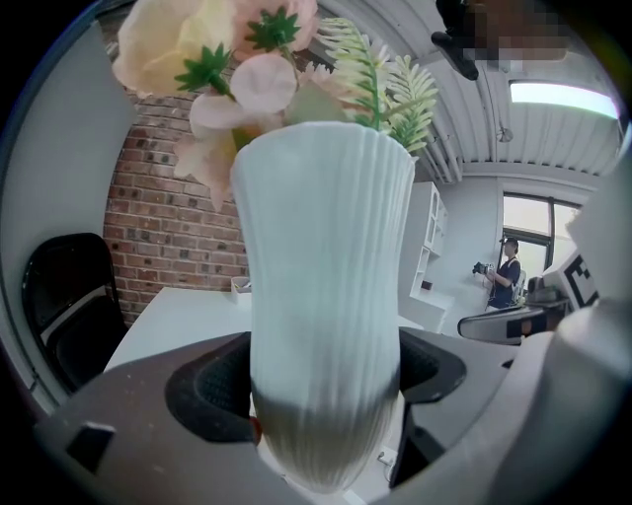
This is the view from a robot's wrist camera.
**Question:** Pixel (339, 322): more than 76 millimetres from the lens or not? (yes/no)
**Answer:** No.

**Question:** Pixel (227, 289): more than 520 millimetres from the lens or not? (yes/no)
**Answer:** Yes.

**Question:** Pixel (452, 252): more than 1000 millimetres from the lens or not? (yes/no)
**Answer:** Yes.

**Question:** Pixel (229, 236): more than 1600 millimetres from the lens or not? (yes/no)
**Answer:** No.

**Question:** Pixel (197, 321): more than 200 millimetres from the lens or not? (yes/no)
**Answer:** Yes.

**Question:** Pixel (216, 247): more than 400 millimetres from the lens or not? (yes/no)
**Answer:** Yes.

